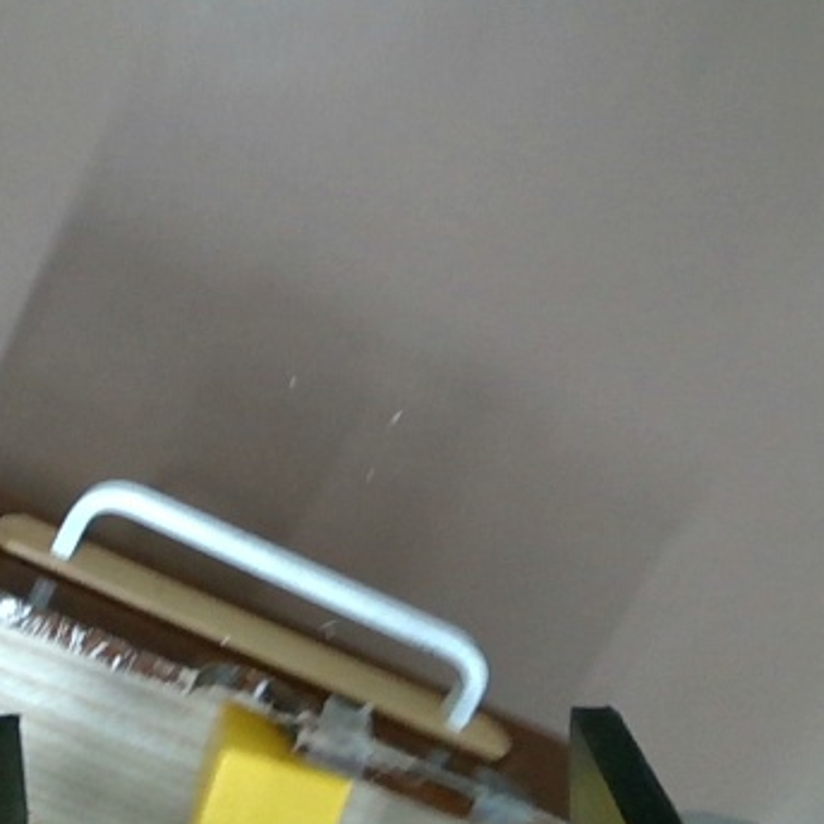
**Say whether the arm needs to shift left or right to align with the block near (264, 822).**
Left

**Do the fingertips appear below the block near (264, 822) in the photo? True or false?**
False

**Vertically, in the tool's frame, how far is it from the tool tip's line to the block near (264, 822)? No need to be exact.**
Down: 11 cm

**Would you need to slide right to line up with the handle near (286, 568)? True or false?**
False

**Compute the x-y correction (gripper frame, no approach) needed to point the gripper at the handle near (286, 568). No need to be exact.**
Left: 1 cm / down: 2 cm

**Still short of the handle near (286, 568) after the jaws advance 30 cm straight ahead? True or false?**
False

